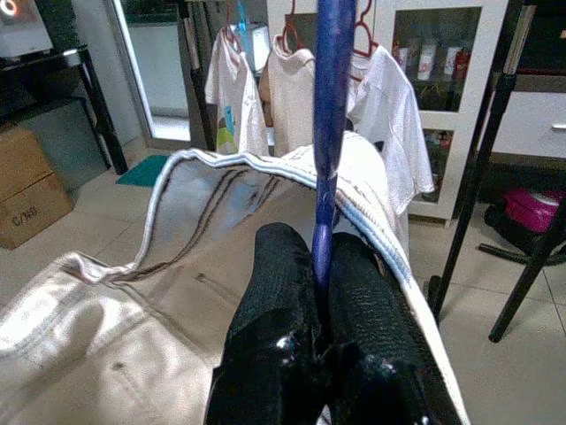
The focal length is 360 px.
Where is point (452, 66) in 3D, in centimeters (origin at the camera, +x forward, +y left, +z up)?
(110.2, -52.5, 43.9)

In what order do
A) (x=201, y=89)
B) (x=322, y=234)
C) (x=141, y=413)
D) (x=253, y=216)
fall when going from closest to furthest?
(x=322, y=234)
(x=253, y=216)
(x=141, y=413)
(x=201, y=89)

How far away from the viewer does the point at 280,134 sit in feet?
2.81

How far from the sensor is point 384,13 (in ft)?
3.40

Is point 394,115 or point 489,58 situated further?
point 489,58

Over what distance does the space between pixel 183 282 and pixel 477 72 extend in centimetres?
116.9

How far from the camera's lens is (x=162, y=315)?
175mm

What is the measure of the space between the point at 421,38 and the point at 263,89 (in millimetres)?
566

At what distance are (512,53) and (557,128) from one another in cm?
60.1

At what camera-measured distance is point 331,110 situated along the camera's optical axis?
6.8cm

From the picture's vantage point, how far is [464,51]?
3.504 feet

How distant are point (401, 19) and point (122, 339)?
1165 mm

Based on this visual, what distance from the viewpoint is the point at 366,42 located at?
725 mm

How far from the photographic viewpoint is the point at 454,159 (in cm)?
121.3

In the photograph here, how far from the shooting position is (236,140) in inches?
38.30

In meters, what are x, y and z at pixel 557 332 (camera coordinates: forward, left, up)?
(0.996, -0.768, -0.346)

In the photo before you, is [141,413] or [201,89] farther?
[201,89]

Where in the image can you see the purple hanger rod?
(325,132)
